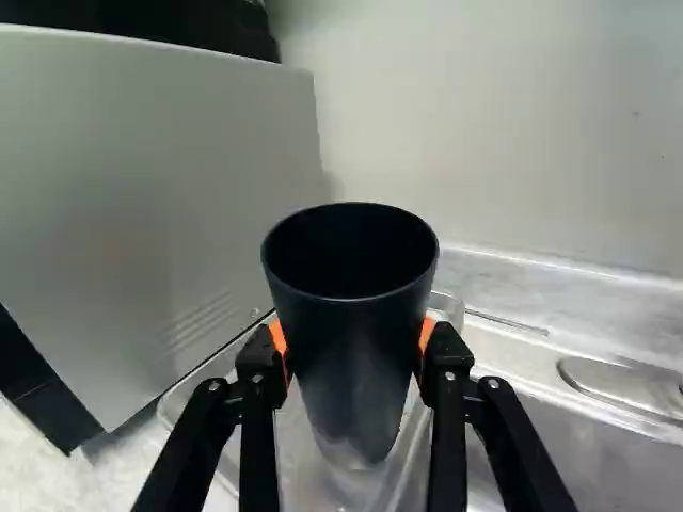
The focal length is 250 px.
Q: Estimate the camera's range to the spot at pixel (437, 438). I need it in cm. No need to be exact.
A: 10
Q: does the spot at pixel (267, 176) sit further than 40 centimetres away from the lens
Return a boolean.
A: False
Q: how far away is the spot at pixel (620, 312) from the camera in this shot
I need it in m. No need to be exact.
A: 0.30
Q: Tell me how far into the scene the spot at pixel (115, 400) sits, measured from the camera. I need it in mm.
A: 216
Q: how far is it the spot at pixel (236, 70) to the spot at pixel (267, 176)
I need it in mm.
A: 102
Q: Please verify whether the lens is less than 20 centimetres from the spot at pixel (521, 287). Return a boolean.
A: False
